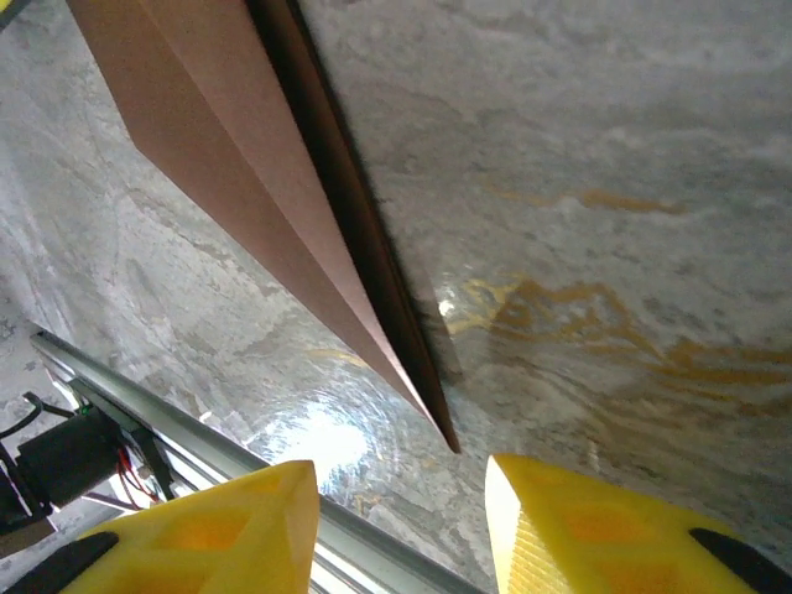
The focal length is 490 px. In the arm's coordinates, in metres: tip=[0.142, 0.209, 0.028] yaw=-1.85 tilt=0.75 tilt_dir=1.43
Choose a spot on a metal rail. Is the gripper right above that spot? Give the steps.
Metal rail: at (359, 557)
Going straight down, the gripper lands at: (452, 434)
Gap right in the image ~ -0.037 m
Gap up in the image ~ -0.088 m
Image right, in the arm's axes = (cos(yaw), sin(yaw)) = (cos(-1.85), sin(-1.85)) = (-0.276, -0.961)
Image up, in the arm's axes = (-sin(yaw), cos(yaw)) = (0.961, -0.276)
Move = gap right * image right + gap up * image up = -0.037 * (-0.276, -0.961) + (-0.088) * (0.961, -0.276) = (-0.074, 0.060) m
Goal = tip + move = (0.142, 0.209) + (-0.074, 0.060) = (0.068, 0.269) m
Length of the move = sqrt((-0.074)**2 + 0.060**2) = 0.095 m
Lined up (within 0.02 m)? 0.095 >= 0.02, so no
